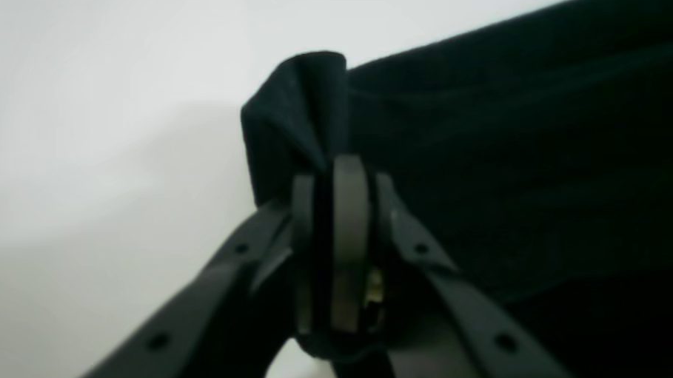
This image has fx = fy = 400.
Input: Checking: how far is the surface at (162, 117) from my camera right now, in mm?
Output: 157
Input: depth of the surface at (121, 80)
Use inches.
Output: 6.2
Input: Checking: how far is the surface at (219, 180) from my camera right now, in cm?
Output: 15.7
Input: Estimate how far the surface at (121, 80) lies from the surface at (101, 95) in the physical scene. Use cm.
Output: 1.1
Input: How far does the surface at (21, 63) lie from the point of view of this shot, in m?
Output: 0.167
